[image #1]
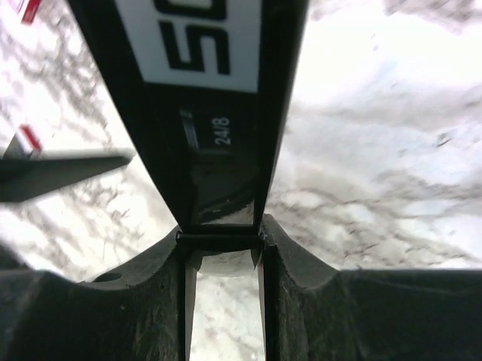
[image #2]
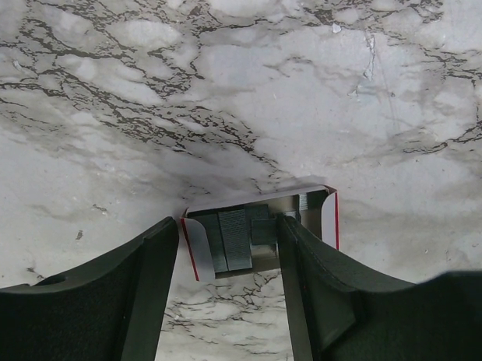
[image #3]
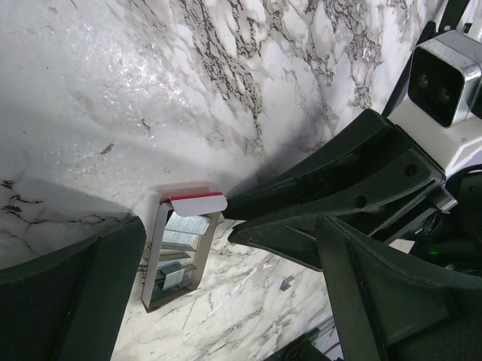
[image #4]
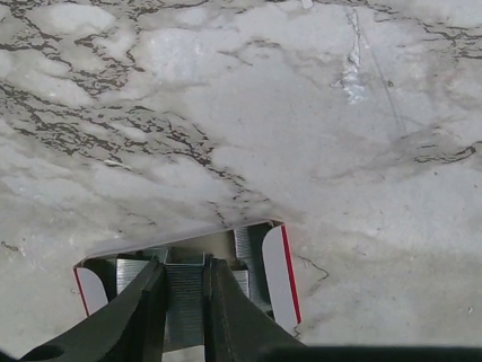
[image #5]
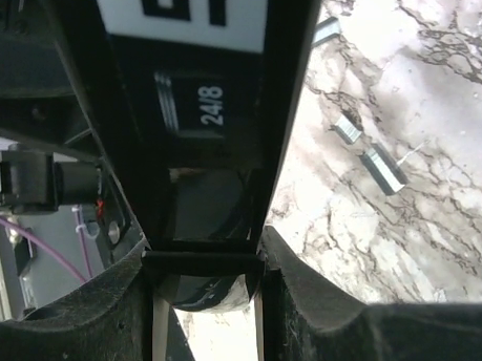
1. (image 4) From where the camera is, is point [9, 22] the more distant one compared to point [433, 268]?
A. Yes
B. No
B
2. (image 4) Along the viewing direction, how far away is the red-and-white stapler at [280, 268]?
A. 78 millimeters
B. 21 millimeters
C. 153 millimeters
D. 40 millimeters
C
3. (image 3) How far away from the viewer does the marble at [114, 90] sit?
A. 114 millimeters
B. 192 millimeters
A
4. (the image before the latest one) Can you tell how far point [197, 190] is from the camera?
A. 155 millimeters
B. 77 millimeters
A
